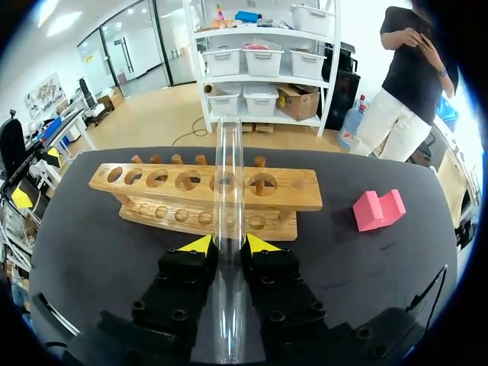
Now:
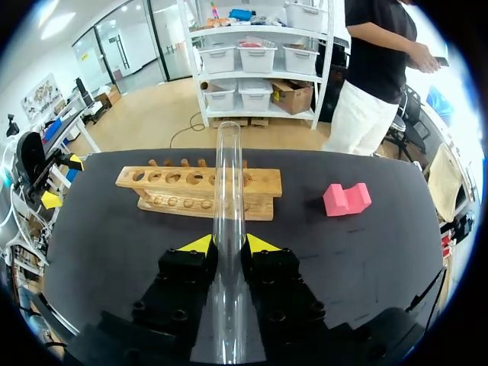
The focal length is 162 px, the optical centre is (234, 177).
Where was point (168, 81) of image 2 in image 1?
[171, 86]
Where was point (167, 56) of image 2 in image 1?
[171, 61]
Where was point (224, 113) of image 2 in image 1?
[228, 119]
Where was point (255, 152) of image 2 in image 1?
[265, 152]
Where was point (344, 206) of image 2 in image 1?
[381, 218]
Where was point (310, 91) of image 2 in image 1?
[317, 97]
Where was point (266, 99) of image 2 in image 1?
[271, 104]
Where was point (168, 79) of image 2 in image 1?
[172, 84]
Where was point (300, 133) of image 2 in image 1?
[306, 141]
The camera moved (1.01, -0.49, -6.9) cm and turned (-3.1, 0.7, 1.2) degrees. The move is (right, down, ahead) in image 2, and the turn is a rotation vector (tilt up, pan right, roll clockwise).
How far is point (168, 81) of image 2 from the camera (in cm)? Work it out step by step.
Same point in image 1: (171, 86)
Lens distortion: too large to triangulate
Depth ≈ 278.6 cm
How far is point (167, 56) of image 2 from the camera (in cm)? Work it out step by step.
Same point in image 1: (171, 61)
Lens distortion: too large to triangulate
Depth ≈ 240.6 cm
